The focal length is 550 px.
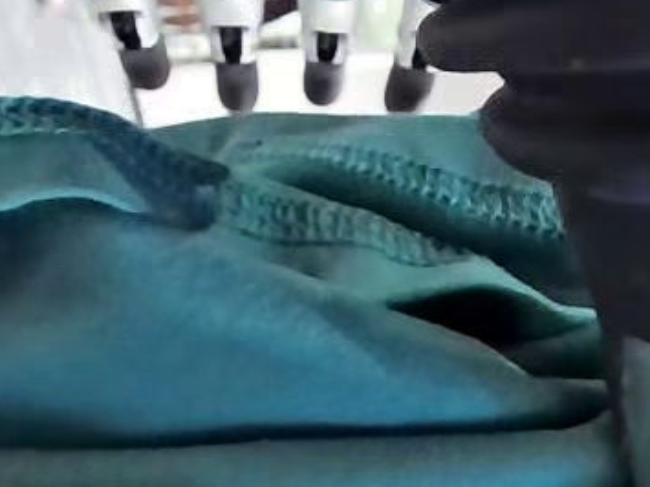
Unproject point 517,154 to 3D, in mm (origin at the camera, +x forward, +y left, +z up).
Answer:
(65, -22, 10)

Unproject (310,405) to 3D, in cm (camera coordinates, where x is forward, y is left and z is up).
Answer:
(8.4, 0.2, -2.4)

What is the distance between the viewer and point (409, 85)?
0.17 m

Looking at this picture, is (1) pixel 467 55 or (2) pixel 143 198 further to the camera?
(2) pixel 143 198

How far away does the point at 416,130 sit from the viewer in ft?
0.42

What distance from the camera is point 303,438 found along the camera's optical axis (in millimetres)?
83

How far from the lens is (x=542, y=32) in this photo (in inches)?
2.13

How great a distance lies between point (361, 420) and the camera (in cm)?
8.5

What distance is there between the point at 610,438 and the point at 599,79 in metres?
0.05

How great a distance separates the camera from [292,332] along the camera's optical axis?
0.278ft

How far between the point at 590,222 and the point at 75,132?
0.263ft

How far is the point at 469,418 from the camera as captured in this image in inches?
3.46

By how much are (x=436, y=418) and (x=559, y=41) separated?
5.7 cm

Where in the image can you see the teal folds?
[141,343]

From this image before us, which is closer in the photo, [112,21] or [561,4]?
[561,4]

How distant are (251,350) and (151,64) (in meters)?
0.11

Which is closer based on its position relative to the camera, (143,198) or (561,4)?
(561,4)

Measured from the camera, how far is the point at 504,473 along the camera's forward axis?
8.3 cm
